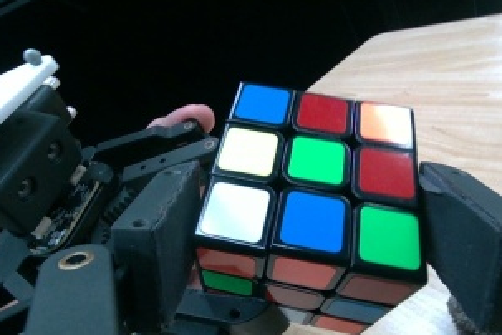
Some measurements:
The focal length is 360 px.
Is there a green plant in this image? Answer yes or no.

No.

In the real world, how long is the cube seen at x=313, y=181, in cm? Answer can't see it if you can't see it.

7.7 centimetres.

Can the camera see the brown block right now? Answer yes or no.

No.

